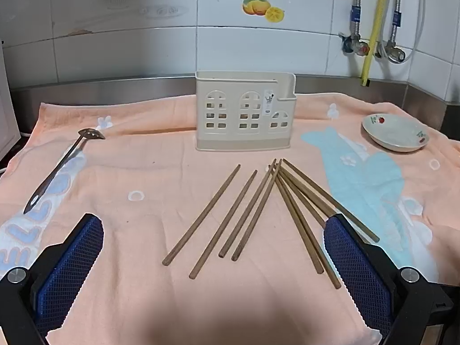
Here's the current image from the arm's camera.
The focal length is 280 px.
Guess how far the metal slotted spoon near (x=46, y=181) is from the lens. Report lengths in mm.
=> roughly 407mm
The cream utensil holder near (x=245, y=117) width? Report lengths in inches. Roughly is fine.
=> roughly 8in
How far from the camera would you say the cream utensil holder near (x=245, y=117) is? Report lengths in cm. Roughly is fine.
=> roughly 51cm
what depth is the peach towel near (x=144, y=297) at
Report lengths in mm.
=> roughly 253mm
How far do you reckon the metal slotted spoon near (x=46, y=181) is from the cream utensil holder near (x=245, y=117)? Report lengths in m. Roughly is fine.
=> roughly 0.38m
